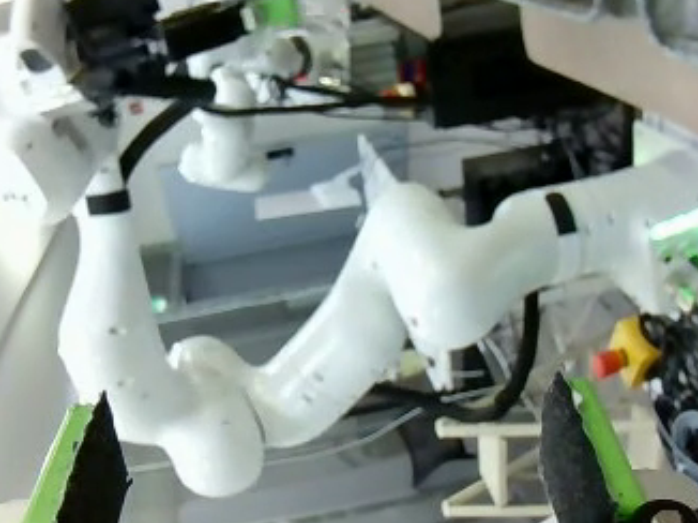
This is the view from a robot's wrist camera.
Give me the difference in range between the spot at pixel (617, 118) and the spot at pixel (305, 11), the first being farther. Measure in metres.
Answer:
1.94m
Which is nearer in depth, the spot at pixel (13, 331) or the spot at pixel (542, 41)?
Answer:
The spot at pixel (542, 41)
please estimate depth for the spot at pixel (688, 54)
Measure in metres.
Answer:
0.49m
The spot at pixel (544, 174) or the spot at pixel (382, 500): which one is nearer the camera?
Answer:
The spot at pixel (544, 174)
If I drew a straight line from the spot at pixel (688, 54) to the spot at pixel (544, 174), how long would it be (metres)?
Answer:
2.56m
